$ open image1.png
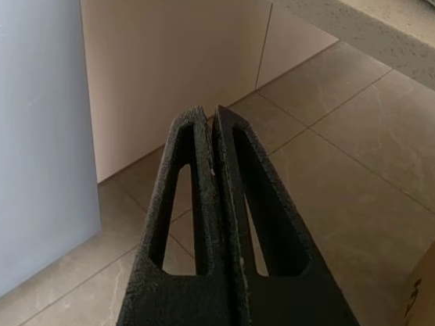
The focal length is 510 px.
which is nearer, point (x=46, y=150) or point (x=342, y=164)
point (x=46, y=150)
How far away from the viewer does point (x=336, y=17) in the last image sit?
52.8 centimeters
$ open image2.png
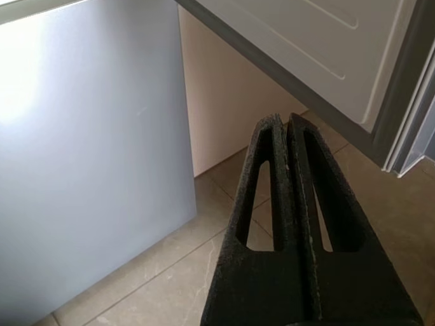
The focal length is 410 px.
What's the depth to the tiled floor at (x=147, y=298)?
115.9 centimeters
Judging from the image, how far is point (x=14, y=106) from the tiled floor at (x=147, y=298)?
66.6 centimeters
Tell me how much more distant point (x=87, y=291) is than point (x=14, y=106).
46.5 centimeters
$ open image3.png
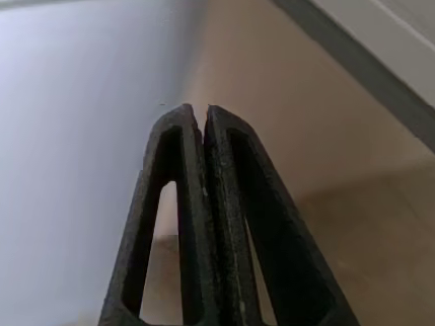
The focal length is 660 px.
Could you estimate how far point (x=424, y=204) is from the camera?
159.4 centimeters
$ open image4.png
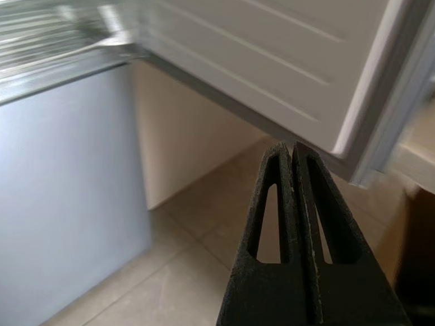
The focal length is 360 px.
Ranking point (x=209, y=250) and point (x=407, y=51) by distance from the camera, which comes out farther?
point (x=209, y=250)
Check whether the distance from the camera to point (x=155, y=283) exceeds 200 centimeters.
no
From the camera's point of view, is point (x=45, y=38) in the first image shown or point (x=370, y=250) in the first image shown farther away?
point (x=370, y=250) in the first image shown
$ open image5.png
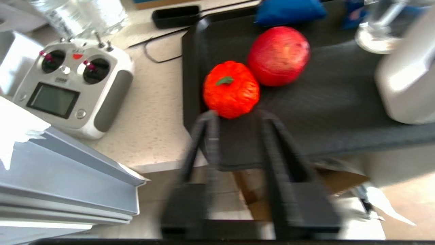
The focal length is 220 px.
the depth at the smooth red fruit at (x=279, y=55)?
30.5 centimeters
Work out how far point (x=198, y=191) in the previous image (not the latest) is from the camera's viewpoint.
149.8 centimeters
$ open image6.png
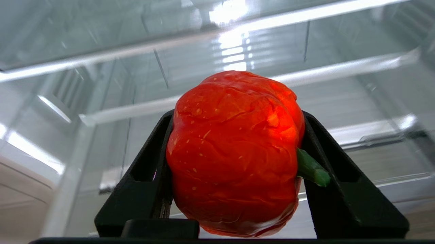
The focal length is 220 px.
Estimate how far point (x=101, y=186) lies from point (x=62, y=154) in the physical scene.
7.4 centimeters
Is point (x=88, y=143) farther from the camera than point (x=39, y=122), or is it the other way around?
point (x=88, y=143)
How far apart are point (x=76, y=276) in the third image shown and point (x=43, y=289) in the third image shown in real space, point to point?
5.8 centimeters
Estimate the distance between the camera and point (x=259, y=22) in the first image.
134.5 centimeters
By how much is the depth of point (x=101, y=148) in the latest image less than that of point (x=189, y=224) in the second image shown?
98.7 centimeters
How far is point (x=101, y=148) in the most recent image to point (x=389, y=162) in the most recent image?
41.5 centimeters
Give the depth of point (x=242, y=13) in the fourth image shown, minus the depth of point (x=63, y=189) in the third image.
-42.0 centimeters
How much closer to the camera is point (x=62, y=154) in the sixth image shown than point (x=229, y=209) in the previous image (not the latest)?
80.7 centimeters
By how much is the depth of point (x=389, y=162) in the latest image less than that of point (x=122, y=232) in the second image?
78.2 centimeters
